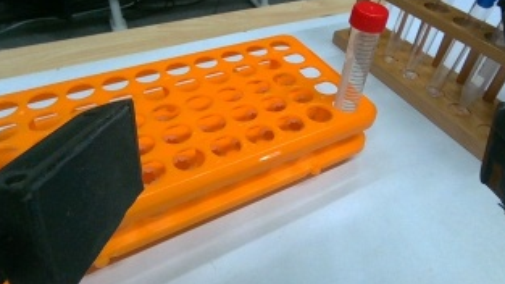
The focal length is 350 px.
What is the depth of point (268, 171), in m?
0.222
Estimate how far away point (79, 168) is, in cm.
6.7
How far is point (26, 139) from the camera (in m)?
0.199
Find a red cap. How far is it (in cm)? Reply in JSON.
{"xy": [368, 16], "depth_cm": 19.4}
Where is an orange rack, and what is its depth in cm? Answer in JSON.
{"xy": [246, 131], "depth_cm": 21.7}
